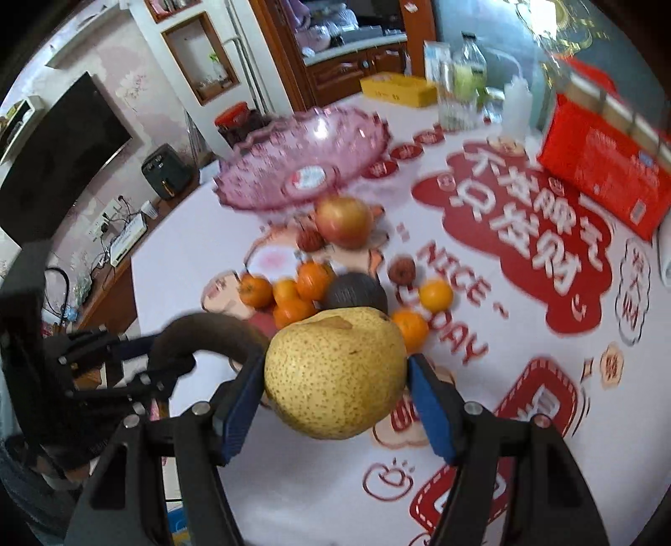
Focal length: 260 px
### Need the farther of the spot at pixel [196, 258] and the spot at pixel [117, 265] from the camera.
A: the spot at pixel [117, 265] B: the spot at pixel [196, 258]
A

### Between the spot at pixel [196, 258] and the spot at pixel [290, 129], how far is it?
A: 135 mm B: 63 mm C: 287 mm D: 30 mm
C

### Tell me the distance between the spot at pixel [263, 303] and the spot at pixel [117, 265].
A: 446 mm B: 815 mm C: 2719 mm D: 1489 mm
D

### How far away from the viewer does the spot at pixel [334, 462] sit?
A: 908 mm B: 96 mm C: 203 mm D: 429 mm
C

